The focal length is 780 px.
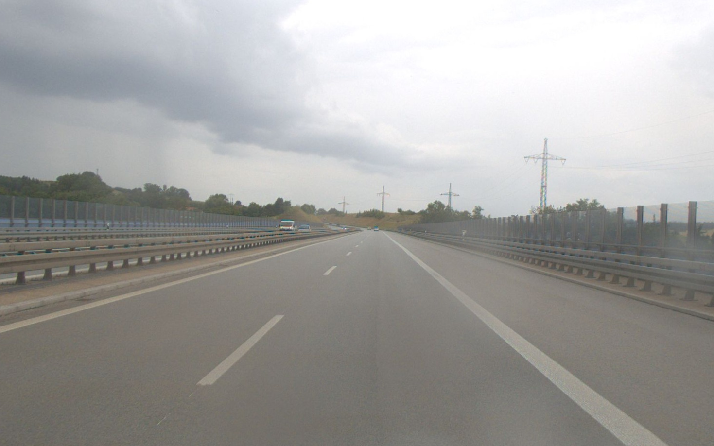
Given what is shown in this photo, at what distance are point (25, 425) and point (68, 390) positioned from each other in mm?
1219

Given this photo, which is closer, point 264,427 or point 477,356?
point 264,427

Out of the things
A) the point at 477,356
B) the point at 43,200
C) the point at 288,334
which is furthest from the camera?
the point at 43,200

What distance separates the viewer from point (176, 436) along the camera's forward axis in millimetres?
5716

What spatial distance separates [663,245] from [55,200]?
44.0 m

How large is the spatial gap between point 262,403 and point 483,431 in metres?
1.96

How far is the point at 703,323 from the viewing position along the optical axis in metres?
12.7

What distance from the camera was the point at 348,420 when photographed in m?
6.21

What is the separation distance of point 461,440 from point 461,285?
600 inches

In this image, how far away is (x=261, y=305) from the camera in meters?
15.3

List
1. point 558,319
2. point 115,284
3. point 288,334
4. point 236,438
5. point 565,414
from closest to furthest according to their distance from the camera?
point 236,438, point 565,414, point 288,334, point 558,319, point 115,284

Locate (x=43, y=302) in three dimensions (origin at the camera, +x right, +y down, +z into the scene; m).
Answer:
(-5.58, 1.35, 14.33)

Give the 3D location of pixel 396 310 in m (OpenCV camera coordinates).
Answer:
(0.73, 1.52, 14.36)

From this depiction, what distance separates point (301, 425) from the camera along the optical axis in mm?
5997

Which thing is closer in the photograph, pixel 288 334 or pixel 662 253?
pixel 288 334

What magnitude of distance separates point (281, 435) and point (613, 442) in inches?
95.2

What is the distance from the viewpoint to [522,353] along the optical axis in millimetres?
9474

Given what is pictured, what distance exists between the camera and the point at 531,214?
41.4 meters

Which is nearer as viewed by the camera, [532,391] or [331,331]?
[532,391]

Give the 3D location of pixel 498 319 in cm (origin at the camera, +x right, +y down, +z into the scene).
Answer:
(237, 154, 1306)

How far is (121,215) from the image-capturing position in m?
68.4

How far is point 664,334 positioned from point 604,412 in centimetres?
536

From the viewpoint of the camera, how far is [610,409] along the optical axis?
654 cm
